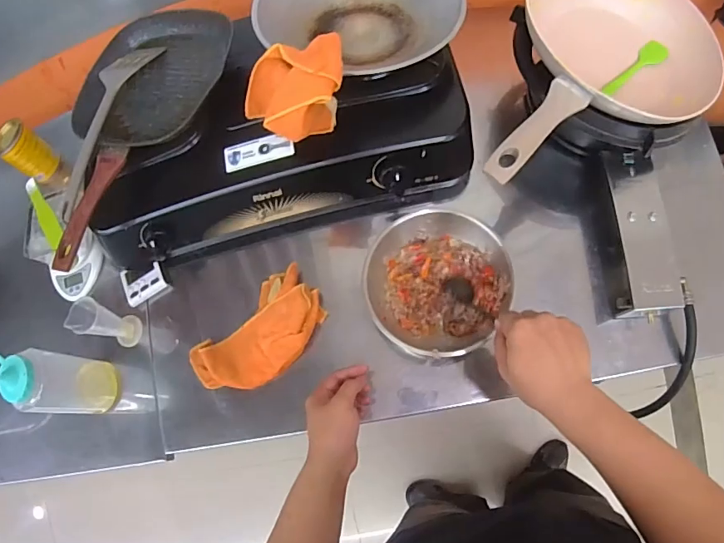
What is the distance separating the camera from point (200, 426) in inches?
28.16

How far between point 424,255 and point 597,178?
33.6 cm

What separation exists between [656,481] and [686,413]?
55.06 inches

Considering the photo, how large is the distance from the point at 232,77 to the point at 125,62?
0.601 ft

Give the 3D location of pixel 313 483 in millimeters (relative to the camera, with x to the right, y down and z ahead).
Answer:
(-56, 224, 518)

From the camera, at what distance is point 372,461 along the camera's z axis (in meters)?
1.448

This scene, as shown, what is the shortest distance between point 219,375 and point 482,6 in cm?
84.2

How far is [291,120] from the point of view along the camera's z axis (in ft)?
1.861

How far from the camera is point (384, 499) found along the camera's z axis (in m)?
1.455

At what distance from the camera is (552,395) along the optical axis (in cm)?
44.5

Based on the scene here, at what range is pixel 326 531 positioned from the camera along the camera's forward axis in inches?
19.50

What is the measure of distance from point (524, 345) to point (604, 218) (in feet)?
1.375

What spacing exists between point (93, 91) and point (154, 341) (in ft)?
1.339

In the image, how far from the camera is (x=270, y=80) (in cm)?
56.2

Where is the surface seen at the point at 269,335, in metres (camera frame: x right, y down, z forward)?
(-0.129, 0.086, 0.707)

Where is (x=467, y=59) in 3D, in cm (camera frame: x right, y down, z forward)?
(19.4, -43.4, 95.8)

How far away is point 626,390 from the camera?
1.614m

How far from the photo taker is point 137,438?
0.716 m
